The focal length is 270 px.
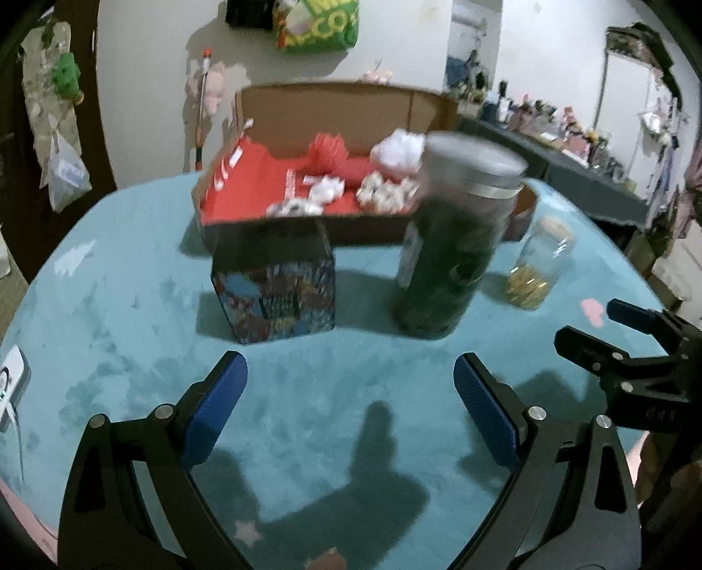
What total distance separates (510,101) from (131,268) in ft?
5.082

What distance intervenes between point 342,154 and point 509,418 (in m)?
0.368

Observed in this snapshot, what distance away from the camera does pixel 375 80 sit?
2.987 feet

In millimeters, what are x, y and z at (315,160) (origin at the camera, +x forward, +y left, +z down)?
(341, 45, -162)

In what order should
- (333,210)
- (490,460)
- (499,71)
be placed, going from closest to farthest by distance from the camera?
1. (490,460)
2. (333,210)
3. (499,71)

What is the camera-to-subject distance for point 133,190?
0.364m

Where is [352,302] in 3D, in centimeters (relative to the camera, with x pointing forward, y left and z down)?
(20.7, -0.3, 1.7)

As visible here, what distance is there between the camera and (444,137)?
132 mm

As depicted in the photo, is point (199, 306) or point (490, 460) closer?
point (490, 460)

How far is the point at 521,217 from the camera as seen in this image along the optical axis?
0.250 m

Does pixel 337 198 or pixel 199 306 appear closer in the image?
pixel 199 306

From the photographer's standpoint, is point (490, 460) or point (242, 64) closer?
point (490, 460)

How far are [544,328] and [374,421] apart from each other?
174 mm

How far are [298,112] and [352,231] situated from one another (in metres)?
0.274

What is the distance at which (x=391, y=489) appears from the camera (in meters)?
0.110

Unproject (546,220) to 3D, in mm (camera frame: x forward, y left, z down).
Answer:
(179, -166, -49)

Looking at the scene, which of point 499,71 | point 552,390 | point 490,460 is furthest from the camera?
point 499,71

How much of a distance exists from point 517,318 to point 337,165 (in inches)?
11.48

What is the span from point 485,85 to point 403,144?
4.236 metres

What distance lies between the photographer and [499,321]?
0.652 feet

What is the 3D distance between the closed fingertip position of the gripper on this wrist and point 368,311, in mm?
73

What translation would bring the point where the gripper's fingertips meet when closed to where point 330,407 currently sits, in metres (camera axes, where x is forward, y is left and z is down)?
(0.015, 0.011, 0.040)

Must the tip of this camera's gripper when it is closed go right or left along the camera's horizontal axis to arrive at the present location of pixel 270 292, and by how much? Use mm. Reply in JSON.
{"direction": "left", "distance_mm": 44}

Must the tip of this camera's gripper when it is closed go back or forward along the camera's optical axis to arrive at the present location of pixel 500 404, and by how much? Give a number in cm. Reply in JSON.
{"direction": "back", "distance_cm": 6.1}

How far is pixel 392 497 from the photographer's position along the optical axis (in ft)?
0.349

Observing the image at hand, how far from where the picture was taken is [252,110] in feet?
1.155

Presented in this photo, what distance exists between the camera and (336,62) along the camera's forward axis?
891mm
